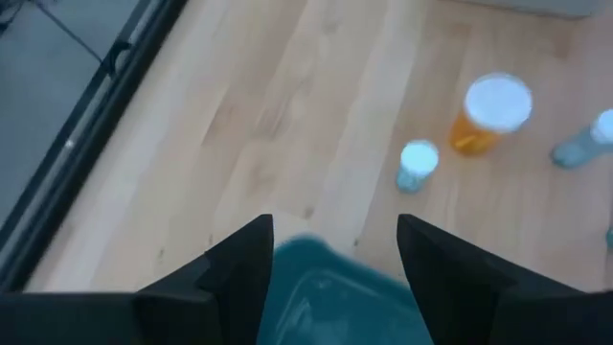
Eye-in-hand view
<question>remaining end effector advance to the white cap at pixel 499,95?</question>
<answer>The white cap at pixel 499,95 is 13.9 cm ahead.</answer>
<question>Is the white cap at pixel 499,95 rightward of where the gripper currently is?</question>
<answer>Yep.</answer>
